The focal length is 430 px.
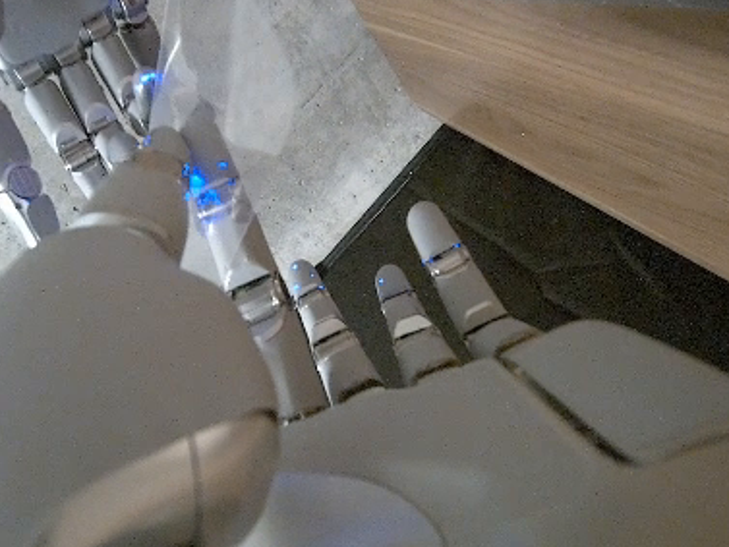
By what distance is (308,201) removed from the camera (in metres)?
0.85

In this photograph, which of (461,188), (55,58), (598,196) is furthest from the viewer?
(461,188)

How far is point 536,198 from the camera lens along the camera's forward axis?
0.59 metres

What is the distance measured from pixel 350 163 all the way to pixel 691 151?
1.899 feet

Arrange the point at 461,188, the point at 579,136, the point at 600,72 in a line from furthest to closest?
the point at 461,188
the point at 579,136
the point at 600,72

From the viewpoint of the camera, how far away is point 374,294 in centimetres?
68.9

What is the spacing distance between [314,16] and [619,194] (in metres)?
0.51

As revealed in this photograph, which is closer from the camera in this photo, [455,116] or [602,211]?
[602,211]

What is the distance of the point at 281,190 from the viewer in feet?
2.67

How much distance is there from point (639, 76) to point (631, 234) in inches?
8.21

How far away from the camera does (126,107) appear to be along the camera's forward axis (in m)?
0.21

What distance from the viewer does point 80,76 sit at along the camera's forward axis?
0.21 metres

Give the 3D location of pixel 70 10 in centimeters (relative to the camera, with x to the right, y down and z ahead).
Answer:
(-14.1, -11.6, 19.1)

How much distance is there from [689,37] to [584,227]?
272 mm

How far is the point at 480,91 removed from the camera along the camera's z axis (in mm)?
553

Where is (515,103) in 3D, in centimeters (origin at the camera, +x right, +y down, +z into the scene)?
(15.6, -16.7, 50.0)

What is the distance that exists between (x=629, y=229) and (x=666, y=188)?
114 millimetres

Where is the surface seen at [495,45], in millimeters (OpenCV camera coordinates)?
(122, -201, 448)

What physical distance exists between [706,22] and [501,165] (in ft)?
1.34

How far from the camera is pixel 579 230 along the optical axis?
52.8 cm

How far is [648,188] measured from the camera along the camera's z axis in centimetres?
41.1

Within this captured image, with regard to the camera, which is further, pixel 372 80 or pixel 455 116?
pixel 372 80

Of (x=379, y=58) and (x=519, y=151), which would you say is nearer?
(x=519, y=151)
